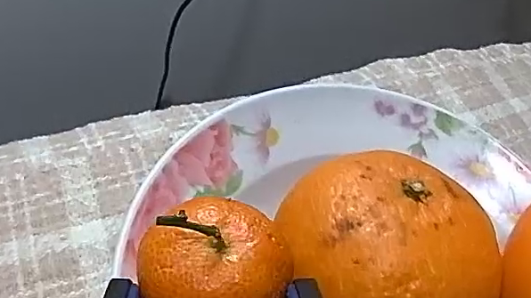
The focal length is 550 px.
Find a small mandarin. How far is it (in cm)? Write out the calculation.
Location: (214, 289)
Edges: (140, 296), (290, 254)
Apparent size = sqrt((290 - 140)**2 + (296 - 254)**2) = 156 px
Real size ~ 3.4 cm
Depth = focal length * real size / apparent size = 550 * 3.4 / 156 = 12.0 cm
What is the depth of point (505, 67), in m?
0.30
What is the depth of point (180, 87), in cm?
45.0
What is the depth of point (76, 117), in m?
0.43
